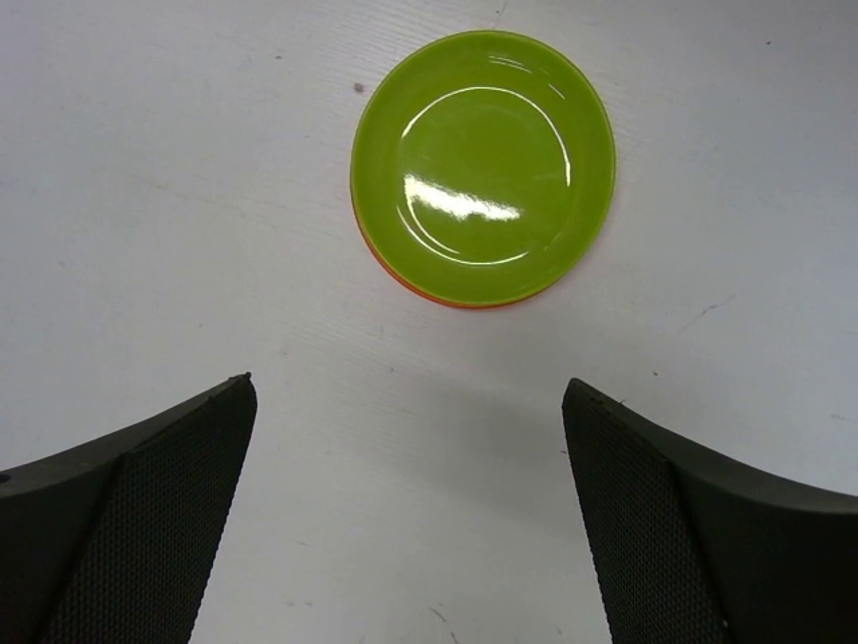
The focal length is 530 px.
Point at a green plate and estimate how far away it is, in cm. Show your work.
Pixel: (484, 150)
Edge pixels: (483, 31), (483, 306)
Size in the image = 306 − 31 = 275 px
Physical size ≈ 15.5 cm
Distance = focal length × physical size / size in the image = 530 × 15.5 / 275 = 29.9 cm
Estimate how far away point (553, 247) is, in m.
0.314
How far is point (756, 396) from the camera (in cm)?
32.0
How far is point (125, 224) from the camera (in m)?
0.368
